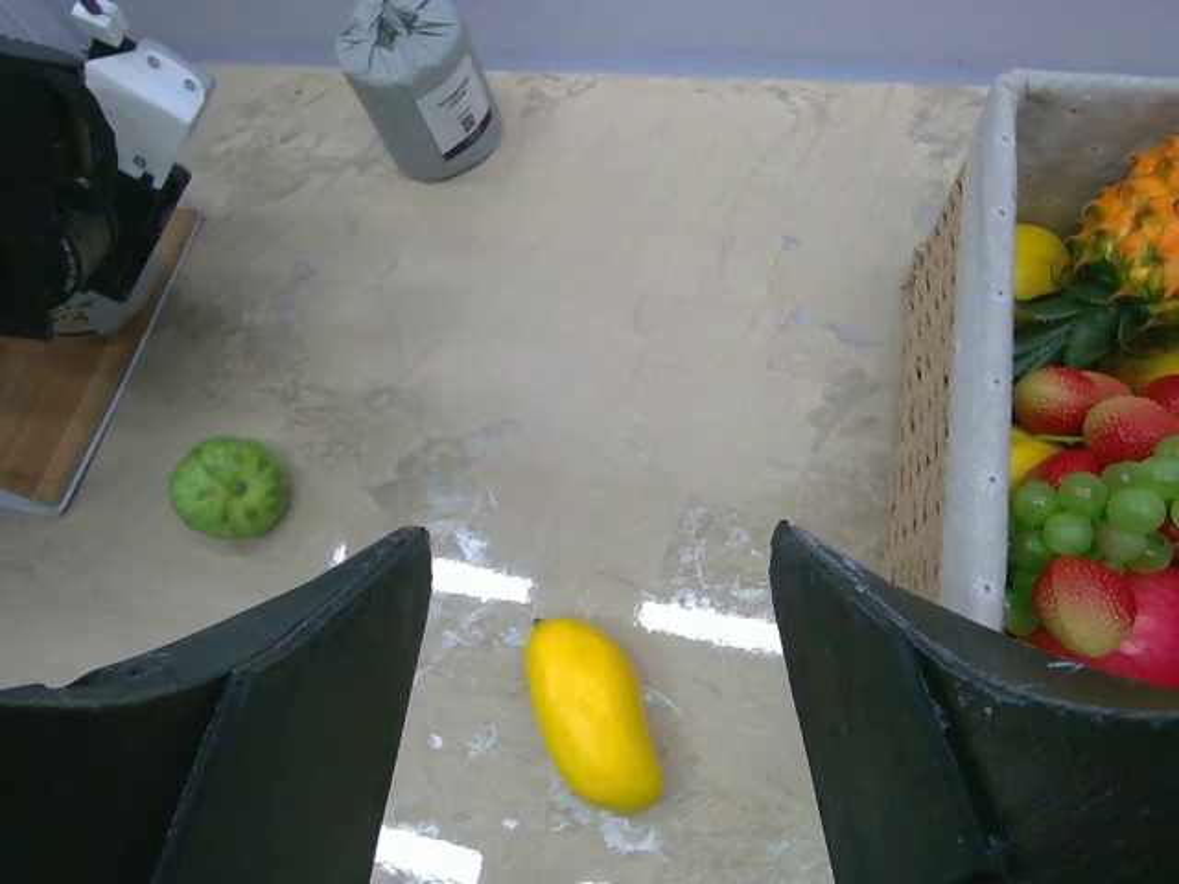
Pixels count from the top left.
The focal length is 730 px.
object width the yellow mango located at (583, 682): 61mm
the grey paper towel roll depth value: 551mm
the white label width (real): 58mm
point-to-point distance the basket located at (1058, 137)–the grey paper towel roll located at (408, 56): 450mm
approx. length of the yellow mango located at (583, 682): 111mm
